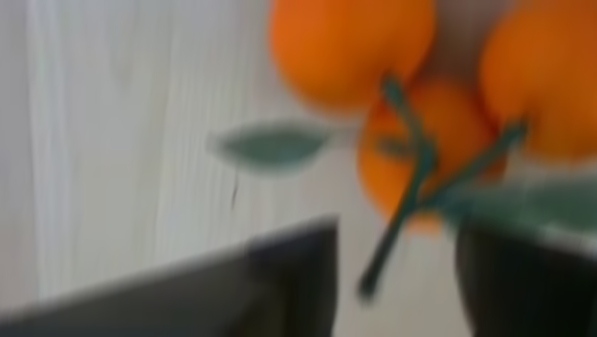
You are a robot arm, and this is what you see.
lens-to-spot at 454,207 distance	114 millimeters
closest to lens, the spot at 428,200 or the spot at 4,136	The spot at 428,200
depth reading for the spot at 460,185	115 millimeters
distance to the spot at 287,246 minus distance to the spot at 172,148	-80 millimeters
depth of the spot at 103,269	192 millimeters
